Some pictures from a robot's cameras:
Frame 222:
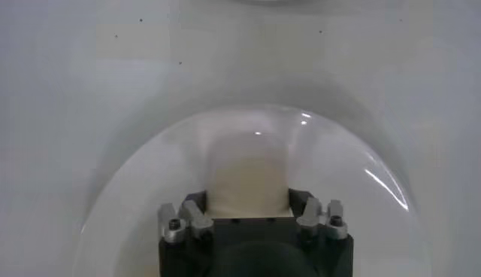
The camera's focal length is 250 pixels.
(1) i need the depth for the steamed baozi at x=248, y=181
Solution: Around 229 mm.
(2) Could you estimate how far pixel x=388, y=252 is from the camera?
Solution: Around 238 mm.
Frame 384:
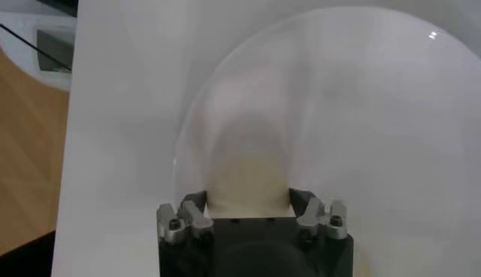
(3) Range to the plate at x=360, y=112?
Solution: Around 235 mm.
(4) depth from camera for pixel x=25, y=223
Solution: Around 948 mm.
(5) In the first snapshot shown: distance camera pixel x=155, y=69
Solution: Around 249 mm.
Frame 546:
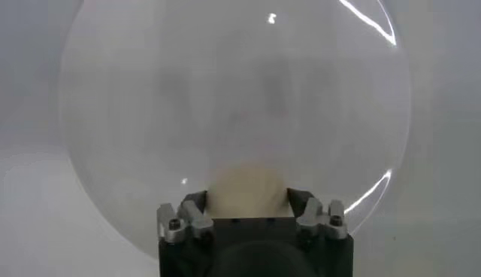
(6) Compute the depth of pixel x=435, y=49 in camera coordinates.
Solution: Around 260 mm.
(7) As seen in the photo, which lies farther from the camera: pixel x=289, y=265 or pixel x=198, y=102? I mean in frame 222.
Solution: Pixel x=198, y=102.
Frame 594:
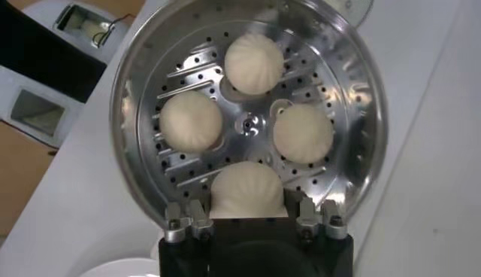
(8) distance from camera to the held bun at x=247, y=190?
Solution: Around 237 mm.
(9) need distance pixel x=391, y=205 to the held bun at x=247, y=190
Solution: Around 400 mm.
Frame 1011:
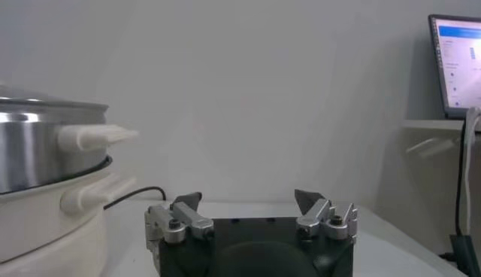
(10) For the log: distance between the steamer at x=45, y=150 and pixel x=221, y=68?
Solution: Around 439 mm.
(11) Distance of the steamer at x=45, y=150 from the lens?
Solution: Around 216 mm.
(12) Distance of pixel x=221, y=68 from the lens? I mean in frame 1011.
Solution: Around 594 mm.
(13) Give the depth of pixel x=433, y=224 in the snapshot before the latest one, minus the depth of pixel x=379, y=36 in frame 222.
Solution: 225 mm.
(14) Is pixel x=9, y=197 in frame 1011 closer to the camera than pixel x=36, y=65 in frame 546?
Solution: Yes.
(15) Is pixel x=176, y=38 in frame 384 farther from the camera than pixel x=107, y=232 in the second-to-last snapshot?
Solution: No.
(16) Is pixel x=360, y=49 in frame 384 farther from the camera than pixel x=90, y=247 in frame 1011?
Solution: No.
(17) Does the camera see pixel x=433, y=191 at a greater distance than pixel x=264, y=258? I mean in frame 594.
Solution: Yes.
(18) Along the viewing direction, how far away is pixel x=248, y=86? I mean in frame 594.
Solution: Around 306 mm.
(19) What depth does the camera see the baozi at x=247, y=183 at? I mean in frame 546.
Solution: Around 236 mm.
